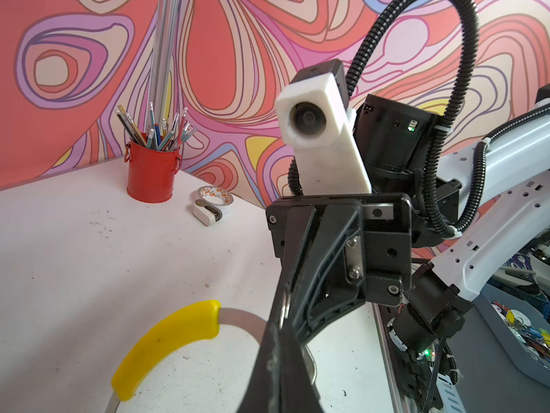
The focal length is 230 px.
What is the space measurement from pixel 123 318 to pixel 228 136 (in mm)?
520

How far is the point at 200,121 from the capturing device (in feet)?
2.300

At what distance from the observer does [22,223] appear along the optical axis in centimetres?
36.2

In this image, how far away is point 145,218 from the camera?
0.468 meters

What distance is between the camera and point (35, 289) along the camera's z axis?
293 mm

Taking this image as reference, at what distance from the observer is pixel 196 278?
392 mm

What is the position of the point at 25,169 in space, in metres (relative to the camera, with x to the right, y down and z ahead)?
(-0.484, -0.068, 0.455)

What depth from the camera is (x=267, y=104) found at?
2.091 ft

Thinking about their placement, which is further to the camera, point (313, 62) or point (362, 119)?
point (313, 62)

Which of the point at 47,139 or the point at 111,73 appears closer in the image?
the point at 47,139

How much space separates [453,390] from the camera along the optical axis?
391 millimetres

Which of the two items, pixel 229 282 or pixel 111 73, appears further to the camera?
pixel 111 73

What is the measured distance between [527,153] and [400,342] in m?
0.329

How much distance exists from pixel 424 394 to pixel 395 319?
106 mm

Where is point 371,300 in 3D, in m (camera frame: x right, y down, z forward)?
(0.066, 0.060, 0.159)

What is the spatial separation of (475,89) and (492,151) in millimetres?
401

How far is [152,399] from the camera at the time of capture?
249mm

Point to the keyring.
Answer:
(241, 317)
